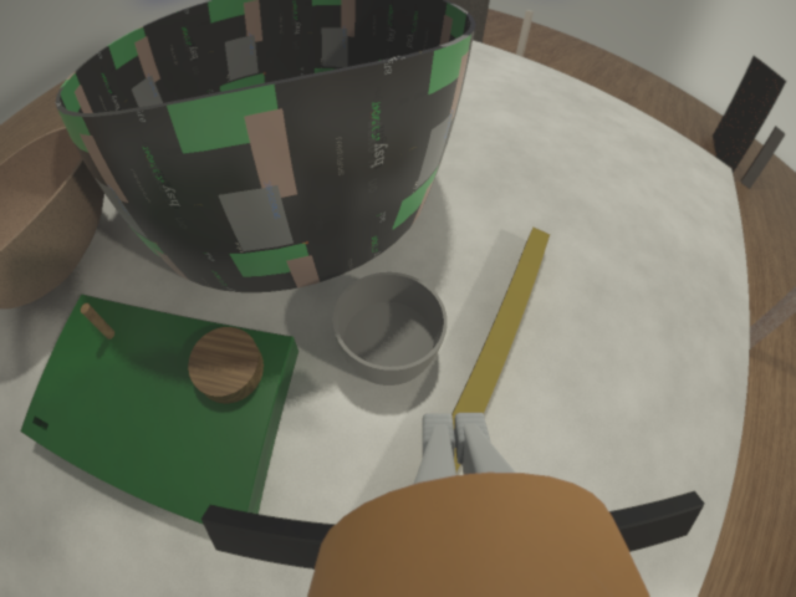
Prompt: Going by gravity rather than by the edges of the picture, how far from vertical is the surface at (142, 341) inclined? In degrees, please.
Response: 90

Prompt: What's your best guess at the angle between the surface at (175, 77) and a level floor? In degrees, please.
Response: 85

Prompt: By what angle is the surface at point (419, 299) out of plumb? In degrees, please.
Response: 6

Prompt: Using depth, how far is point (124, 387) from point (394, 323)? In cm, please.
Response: 14.1

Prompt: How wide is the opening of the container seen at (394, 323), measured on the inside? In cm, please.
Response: 4.8

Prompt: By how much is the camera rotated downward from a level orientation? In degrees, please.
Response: 55

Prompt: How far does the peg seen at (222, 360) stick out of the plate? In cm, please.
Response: 0.9

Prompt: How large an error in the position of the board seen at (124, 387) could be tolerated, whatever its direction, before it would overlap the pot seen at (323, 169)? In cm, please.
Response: 2.5

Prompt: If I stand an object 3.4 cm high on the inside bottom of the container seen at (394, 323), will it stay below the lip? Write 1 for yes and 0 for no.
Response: 0

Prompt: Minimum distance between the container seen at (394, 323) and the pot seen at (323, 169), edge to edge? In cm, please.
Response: 2.0

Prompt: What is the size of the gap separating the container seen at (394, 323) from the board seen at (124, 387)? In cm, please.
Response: 2.0

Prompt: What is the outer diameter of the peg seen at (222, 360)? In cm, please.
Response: 3.3

